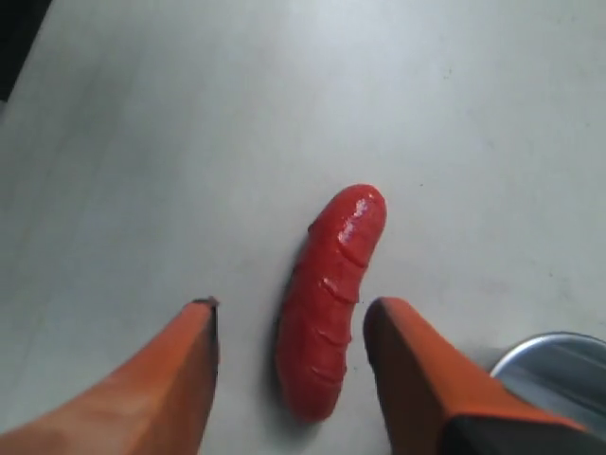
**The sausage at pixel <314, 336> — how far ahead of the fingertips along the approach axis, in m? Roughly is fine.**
Around 0.04 m.

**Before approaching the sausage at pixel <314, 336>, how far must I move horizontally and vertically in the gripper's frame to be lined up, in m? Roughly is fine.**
0.01 m right, 0.03 m down.

